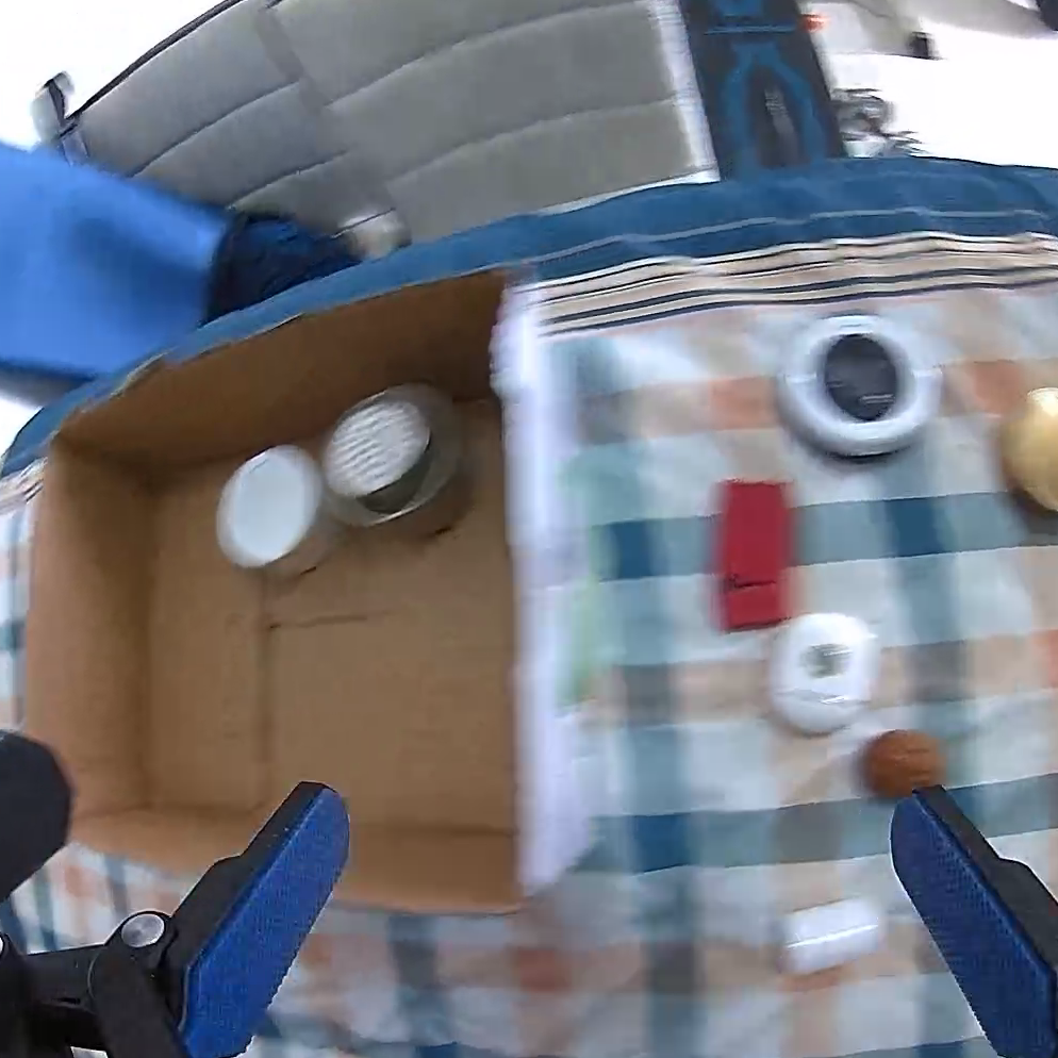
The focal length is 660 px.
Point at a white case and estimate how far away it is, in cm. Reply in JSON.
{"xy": [821, 677], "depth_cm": 28.5}
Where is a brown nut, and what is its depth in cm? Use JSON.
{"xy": [905, 763], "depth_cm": 26.9}
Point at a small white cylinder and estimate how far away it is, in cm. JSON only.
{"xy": [827, 933], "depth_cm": 26.1}
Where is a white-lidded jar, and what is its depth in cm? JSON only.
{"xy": [270, 507], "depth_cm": 32.3}
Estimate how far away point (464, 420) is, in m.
0.334
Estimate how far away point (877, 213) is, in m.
0.294
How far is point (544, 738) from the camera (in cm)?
21.4
